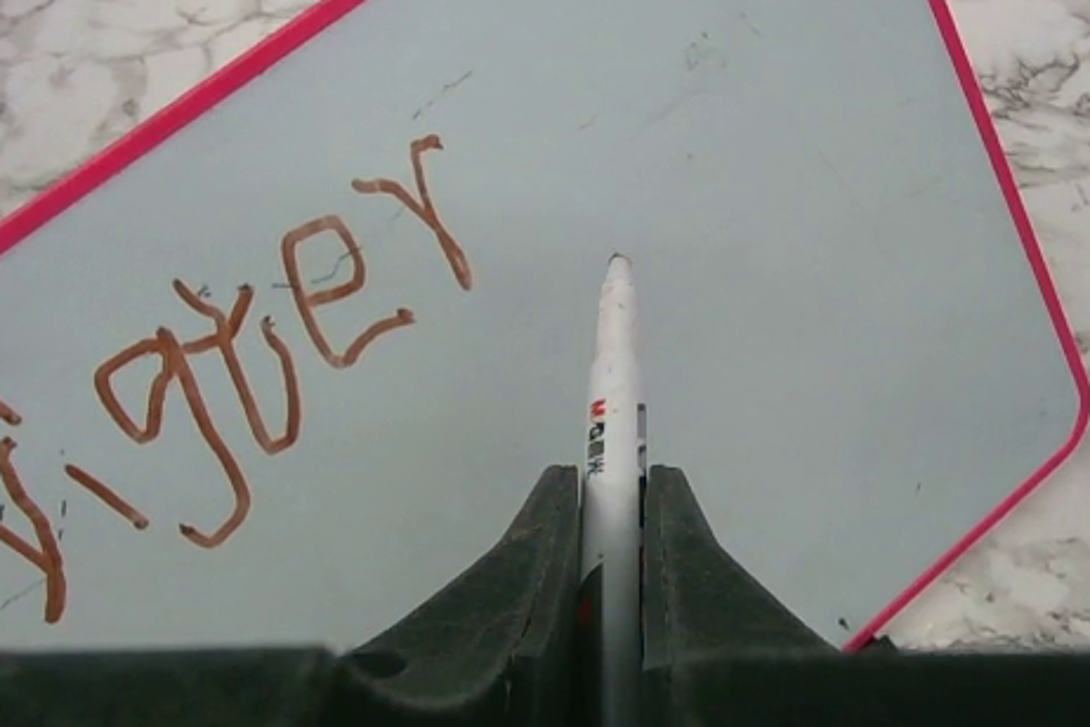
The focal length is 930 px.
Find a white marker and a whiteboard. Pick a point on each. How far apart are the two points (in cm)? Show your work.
White marker: pixel (614, 435), depth ~ 14.5 cm
Whiteboard: pixel (241, 388), depth ~ 24.9 cm
Offset in the image plane ~ 10.6 cm
Depth offset = 24.9 - 14.5 = 10.4 cm
Straight-line distance = sqrt(offset in the image plane**2 + depth offset**2) = sqrt(10.6**2 + 10.4**2) = 14.8 cm
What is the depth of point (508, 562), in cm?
10.1
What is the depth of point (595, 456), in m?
0.14
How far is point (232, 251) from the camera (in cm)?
23.8
